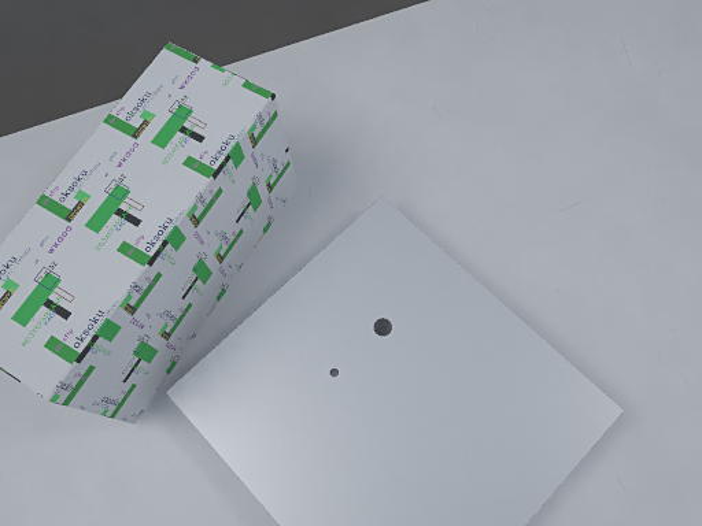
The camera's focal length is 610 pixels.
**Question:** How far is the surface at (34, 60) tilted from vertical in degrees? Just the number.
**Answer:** 0

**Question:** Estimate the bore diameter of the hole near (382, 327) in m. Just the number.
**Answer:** 0.010

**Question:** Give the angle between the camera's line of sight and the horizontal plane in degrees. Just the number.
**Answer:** 70

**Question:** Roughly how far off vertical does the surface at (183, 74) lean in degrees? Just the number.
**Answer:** 90

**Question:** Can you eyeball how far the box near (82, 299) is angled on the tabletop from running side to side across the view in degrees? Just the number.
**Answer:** 60

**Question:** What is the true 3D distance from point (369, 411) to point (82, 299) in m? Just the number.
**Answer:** 0.152

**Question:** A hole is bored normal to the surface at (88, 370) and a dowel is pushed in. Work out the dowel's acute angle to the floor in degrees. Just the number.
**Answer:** 0

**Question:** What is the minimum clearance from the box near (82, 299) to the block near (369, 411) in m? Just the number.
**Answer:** 0.011

